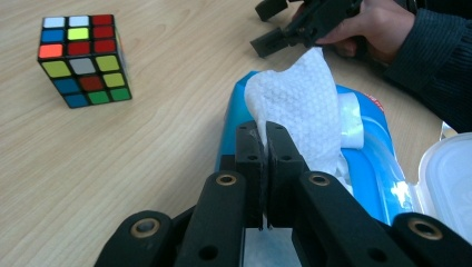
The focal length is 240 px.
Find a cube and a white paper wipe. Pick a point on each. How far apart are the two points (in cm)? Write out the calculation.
Cube: at (80, 59), depth ≈ 18.6 cm
White paper wipe: at (291, 97), depth ≈ 11.9 cm
Offset across the image ≈ 15.3 cm
Depth offset = 18.6 − 11.9 = 6.7 cm
Total distance = √(offset across the image² + depth offset²) = √(15.3² + 6.7²) = 16.7 cm
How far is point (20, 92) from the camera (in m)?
0.225
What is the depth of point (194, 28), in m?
0.315
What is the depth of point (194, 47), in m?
0.294
